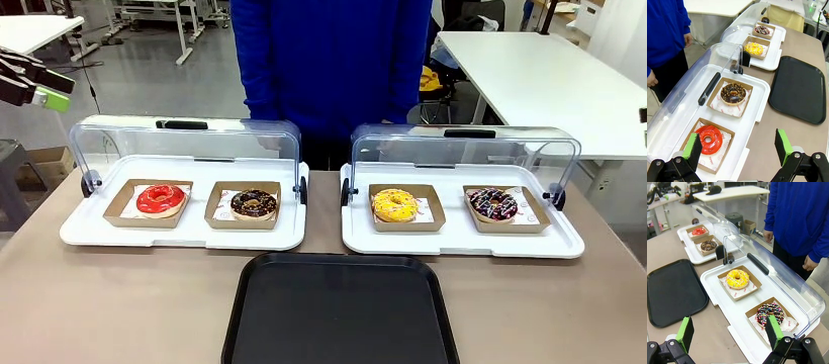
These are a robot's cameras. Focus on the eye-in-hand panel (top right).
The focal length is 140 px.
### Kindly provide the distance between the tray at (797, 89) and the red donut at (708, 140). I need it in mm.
426

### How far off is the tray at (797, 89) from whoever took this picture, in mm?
574

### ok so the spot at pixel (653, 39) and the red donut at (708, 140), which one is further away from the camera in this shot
spot at pixel (653, 39)

